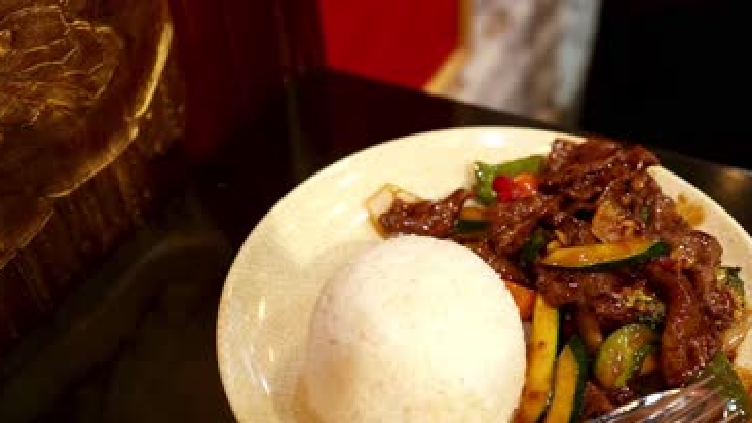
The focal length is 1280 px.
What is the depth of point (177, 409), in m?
0.523
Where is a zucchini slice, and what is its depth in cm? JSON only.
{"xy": [539, 366], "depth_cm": 51.0}
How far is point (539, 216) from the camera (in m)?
0.553
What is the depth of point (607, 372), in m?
0.506
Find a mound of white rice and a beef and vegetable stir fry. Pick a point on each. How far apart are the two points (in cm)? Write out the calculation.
Mound of white rice: at (416, 354), depth ≈ 48.5 cm
Beef and vegetable stir fry: at (590, 276), depth ≈ 52.5 cm
Gap across the image ≈ 7.7 cm
Depth gap = 52.5 − 48.5 = 4.0 cm
Total distance = √(gap across the image² + depth gap²) = √(7.7² + 4.0²) = 8.7 cm
